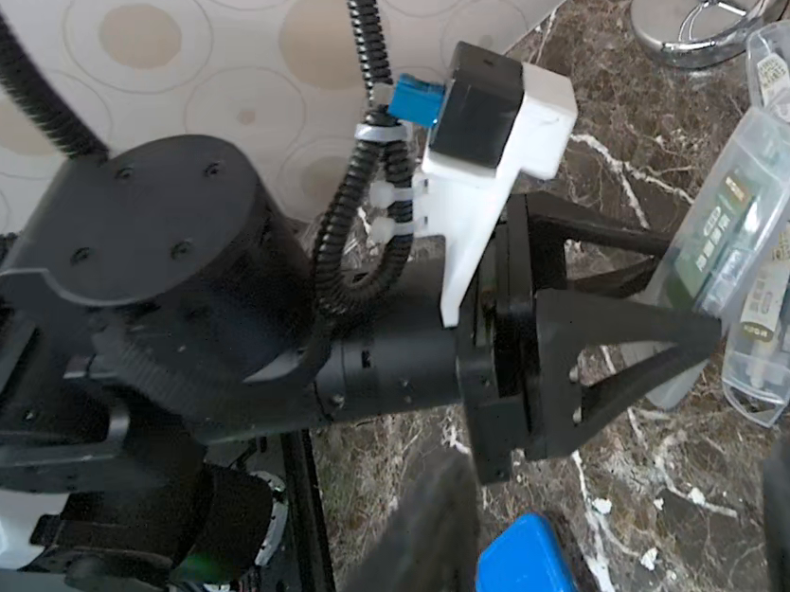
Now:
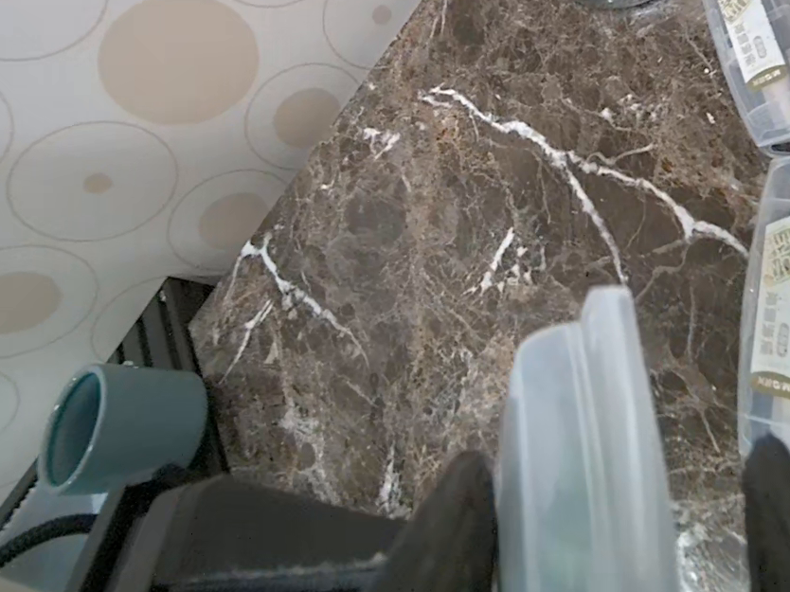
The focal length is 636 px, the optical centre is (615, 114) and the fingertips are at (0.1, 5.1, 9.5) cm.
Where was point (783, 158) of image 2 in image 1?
[787, 186]
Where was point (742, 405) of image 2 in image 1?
[729, 345]
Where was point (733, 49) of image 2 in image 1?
[764, 107]
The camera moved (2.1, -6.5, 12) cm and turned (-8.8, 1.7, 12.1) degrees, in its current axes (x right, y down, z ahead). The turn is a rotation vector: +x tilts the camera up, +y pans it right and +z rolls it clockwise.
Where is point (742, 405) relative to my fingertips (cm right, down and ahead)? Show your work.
In image 1: (729, 345)
Lens distortion: small
With the camera's turn undone = (729, 345) rotated by (8.8, -1.7, -12.1) degrees = (739, 214)
Shift in y = 214 - 405 = -191 px
Pixels from centre = 214 - 114 = 100 px
Depth = (focal length · move down - pixels from centre · move ahead) / shift = (636 · (-6.5) - 100 · 12) / (-191) = (-4134 - 1200) / (-191) = -5334 / (-191) = 27.9 cm
Right of the camera ≈ 5.5 cm
Down from the camera ≈ 11.9 cm
Offset = (right, down, depth) - fingertips = (5.5, 11.9, 27.9) - (0.1, 5.1, 9.5) = (5.4, 6.8, 18.4) cm
Is that point where the fingertips would close? no
